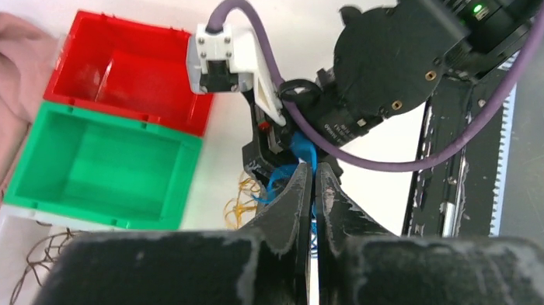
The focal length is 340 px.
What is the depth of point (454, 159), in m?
0.488
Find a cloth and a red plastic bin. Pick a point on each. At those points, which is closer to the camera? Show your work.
Cloth: at (19, 46), depth ~ 42.3 cm
Red plastic bin: at (120, 76), depth ~ 47.7 cm
Depths: 42.3 < 47.7
Closer: cloth
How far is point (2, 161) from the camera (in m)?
0.404
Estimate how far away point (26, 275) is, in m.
0.408
